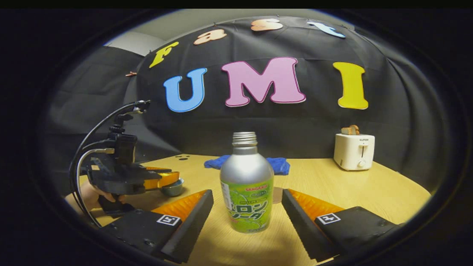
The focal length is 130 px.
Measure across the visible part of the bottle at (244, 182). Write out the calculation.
Real span ~ 6.1 cm
Endpoints: (221, 182), (273, 182)
Span in the image = 273 - 221 = 52 px
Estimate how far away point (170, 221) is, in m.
0.064
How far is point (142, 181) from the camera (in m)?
0.167
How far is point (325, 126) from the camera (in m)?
0.504
